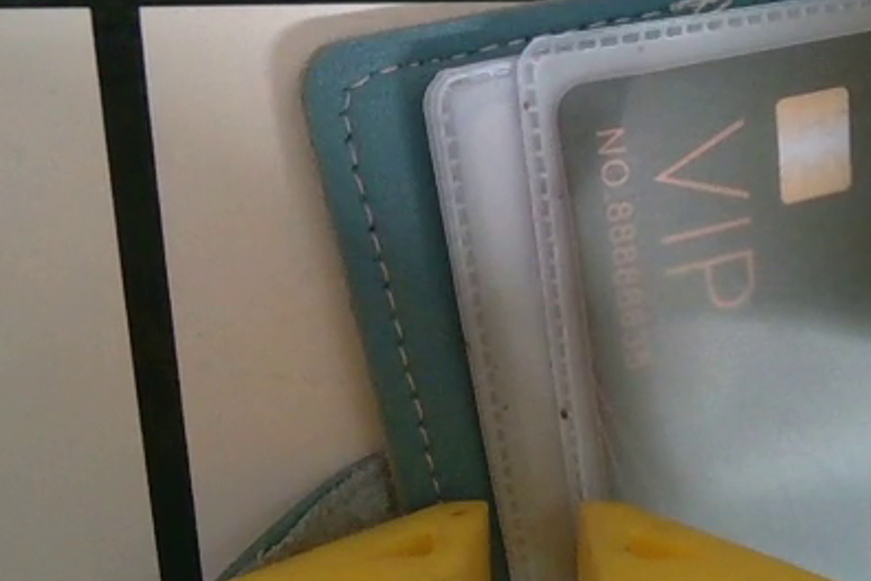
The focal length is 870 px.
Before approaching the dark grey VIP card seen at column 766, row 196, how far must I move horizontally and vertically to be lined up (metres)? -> Translate 0.025 m to the right and 0.034 m up.
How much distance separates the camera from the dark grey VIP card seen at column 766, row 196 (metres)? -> 0.092 m from the camera.
